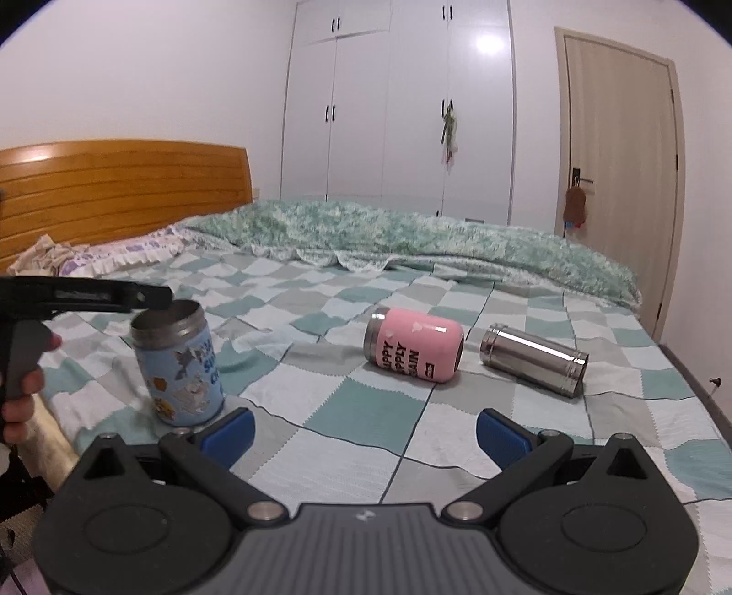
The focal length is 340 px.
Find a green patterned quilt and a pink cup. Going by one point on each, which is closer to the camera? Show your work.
Green patterned quilt: at (411, 238), depth ~ 102.6 cm
Pink cup: at (413, 348), depth ~ 40.1 cm
Depths: 40.1 < 102.6
Closer to the camera: pink cup
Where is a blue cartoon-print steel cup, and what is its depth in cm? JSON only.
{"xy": [181, 365], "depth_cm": 27.0}
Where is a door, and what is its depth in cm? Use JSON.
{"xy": [617, 159], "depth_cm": 147.1}
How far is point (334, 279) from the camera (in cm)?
85.9
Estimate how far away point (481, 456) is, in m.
0.28
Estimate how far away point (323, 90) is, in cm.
206.9
